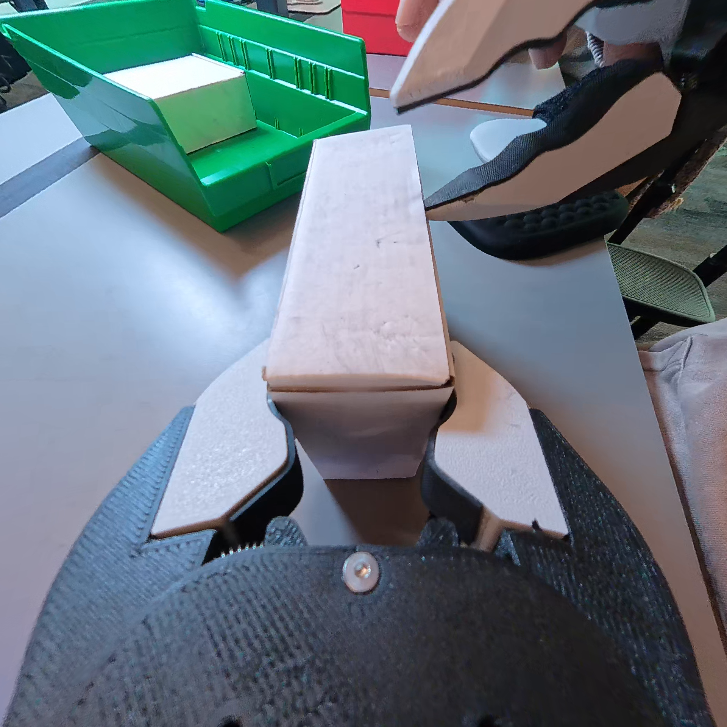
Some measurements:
Which is farther out, the point at (x=498, y=579) or the point at (x=470, y=411)?
[A] the point at (x=470, y=411)
[B] the point at (x=498, y=579)
A
Which is farther out, the point at (x=154, y=83) or the point at (x=505, y=383)?
[A] the point at (x=154, y=83)
[B] the point at (x=505, y=383)
A
Which is farther out, the point at (x=565, y=421) or the long white box at (x=362, y=275)?
[A] the point at (x=565, y=421)
[B] the long white box at (x=362, y=275)
A
Which is farther out, the point at (x=225, y=384) or the point at (x=656, y=493)?
[A] the point at (x=656, y=493)
[B] the point at (x=225, y=384)
A
